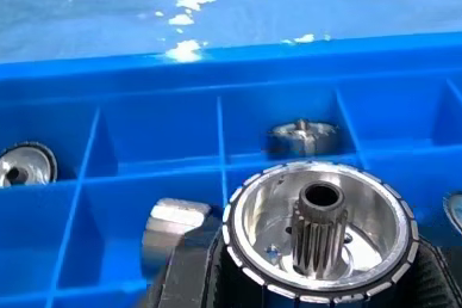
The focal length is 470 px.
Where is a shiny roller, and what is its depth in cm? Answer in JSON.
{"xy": [318, 259], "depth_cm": 8.2}
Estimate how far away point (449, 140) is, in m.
0.200
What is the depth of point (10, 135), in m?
0.192
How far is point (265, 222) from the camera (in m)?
0.090
